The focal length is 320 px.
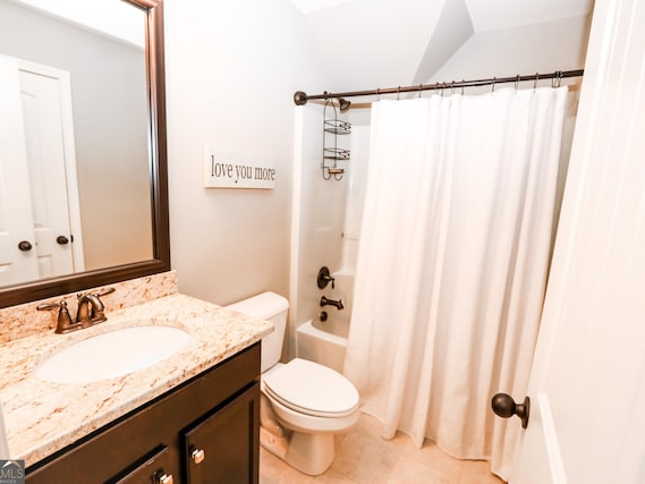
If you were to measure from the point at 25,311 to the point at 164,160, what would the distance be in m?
0.69

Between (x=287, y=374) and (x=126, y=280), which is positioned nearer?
(x=126, y=280)

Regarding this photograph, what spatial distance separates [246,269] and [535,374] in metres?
1.42

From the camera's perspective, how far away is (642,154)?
377 mm

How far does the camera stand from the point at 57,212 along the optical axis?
1043mm

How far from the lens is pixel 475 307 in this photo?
163 cm

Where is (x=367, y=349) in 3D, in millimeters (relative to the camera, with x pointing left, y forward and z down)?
(-268, 1927, 642)

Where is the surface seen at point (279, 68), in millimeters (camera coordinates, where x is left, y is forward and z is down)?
(247, 1822, -984)

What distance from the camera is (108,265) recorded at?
1.17m

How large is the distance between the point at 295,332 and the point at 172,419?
1392 millimetres

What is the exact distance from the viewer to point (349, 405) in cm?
149

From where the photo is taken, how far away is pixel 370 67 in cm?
209

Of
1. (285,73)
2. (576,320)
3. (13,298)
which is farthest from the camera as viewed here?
(285,73)

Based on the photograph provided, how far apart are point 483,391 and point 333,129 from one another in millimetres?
1861

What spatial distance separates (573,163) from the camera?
2.19ft

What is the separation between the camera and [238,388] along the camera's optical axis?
1039mm

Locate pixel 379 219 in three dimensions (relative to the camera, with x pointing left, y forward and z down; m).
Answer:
(-0.32, 1.81, -0.13)

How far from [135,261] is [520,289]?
1707 millimetres

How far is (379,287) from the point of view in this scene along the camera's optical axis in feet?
6.10

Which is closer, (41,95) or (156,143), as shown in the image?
(41,95)

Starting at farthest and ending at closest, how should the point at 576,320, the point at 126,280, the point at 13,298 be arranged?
1. the point at 126,280
2. the point at 13,298
3. the point at 576,320

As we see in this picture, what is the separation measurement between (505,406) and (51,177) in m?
1.42
